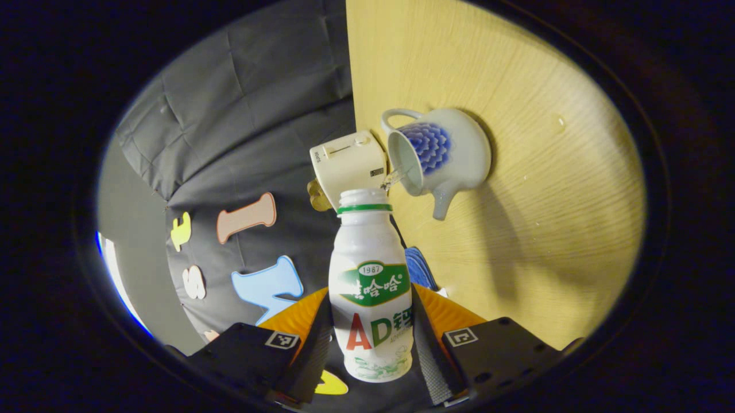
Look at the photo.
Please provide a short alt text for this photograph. A gripper holds a white bottle near a teapot with a blue pattern.
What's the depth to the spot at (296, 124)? 0.581 m or so.
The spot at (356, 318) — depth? Close to 0.089 m.
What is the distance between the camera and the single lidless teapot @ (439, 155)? About 0.102 m.
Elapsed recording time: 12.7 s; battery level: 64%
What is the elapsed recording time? 12.7 s
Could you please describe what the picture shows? A fisheye view shows a gripper holding a white bottle with green and red markings, with a pale teapot on a light wood surface and colourful flat shapes on dark fabric.
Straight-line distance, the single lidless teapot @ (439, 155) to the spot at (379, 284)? Around 0.093 m, point to point.
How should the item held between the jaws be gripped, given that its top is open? Gently and upright, without squeezing.
